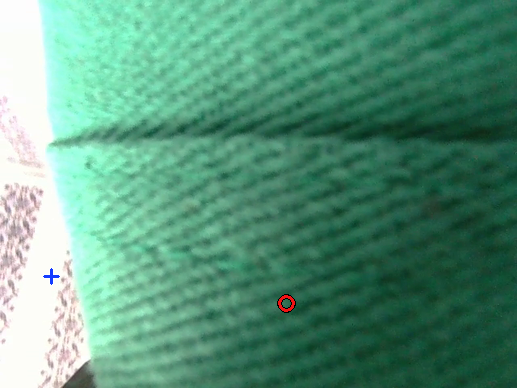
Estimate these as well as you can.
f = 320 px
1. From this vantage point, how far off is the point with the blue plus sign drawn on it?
663 millimeters.
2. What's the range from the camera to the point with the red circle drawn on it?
41 millimeters.
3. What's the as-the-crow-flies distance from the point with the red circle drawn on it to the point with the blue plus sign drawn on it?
778 millimeters.
